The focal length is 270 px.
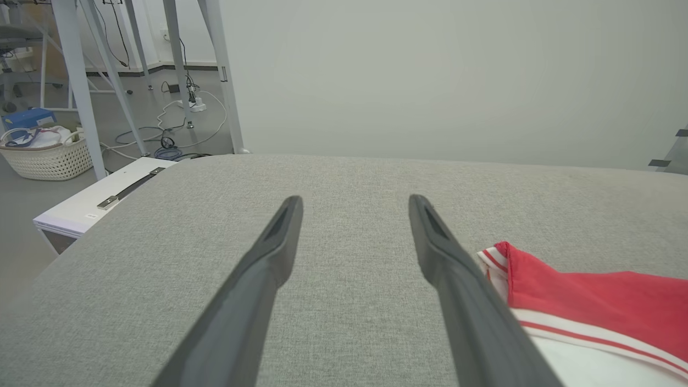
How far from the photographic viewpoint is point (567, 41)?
21.21 inches

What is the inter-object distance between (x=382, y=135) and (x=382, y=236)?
445mm

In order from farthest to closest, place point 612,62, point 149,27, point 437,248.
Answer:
point 149,27, point 612,62, point 437,248

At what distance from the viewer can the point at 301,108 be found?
659 millimetres

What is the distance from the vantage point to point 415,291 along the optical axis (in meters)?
0.240

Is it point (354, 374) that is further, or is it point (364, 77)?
point (364, 77)

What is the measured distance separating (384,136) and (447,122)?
158mm

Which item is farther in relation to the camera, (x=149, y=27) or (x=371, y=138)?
(x=149, y=27)

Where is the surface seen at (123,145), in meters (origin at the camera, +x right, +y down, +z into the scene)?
(-1.081, -0.233, 1.278)

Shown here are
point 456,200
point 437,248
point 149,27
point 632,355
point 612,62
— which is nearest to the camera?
point 437,248

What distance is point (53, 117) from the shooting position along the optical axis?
110.5 cm

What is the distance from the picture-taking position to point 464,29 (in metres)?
0.539

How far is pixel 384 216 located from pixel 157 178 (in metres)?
0.359

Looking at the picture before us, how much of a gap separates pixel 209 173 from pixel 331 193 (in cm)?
20.1

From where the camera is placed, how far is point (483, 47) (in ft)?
1.823

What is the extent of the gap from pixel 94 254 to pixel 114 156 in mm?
1226

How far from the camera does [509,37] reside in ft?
1.776

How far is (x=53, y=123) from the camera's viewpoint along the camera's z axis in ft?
3.565

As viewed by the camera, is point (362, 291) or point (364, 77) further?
point (364, 77)

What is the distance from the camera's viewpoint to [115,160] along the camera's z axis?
1.167 metres

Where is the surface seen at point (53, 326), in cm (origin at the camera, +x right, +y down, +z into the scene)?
(-24.1, 11.2, 21.1)

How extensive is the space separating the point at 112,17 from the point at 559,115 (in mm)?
2972

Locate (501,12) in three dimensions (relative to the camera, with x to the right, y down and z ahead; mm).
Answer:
(318, -366, 517)
